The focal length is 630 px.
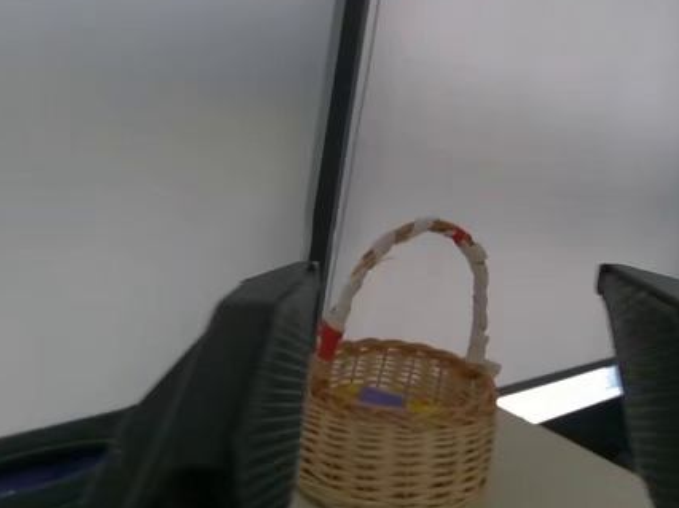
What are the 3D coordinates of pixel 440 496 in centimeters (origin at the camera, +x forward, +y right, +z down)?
(52.4, 8.5, 20.3)

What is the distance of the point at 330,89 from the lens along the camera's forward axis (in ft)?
2.827

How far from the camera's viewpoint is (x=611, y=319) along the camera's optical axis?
99 mm

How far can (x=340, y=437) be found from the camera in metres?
0.524

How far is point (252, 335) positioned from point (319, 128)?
815 mm

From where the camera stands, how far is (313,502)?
1.819ft

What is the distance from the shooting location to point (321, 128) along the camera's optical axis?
87.0 centimetres

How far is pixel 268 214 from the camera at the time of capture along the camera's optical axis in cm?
86.0

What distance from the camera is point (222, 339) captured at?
0.243 ft

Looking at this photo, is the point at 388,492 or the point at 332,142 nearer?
the point at 388,492

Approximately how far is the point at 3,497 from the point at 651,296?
446 millimetres

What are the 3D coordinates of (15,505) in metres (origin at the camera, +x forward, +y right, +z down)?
(0.412, -0.201, 0.157)

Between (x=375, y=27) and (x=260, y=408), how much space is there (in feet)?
2.931

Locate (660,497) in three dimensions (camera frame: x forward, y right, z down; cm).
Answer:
(7.8, 4.2, 3.2)

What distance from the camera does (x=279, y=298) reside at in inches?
3.19

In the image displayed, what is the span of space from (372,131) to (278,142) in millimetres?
169

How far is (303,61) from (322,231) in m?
0.242

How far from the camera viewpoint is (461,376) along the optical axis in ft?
2.122
